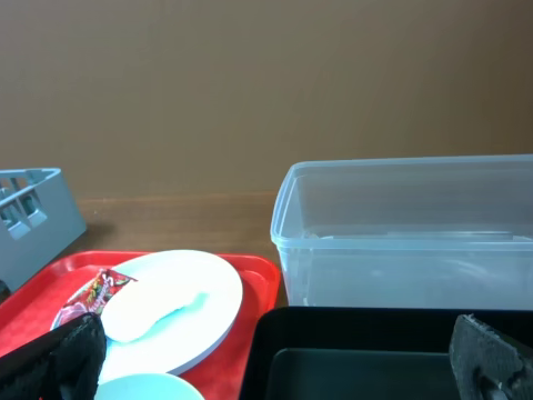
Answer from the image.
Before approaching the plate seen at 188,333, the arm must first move 9 centimeters left and 19 centimeters down.
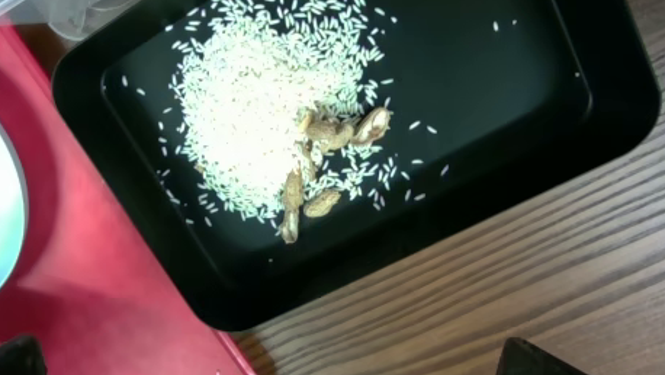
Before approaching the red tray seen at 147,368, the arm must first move 9 centimeters left and 20 centimeters down.
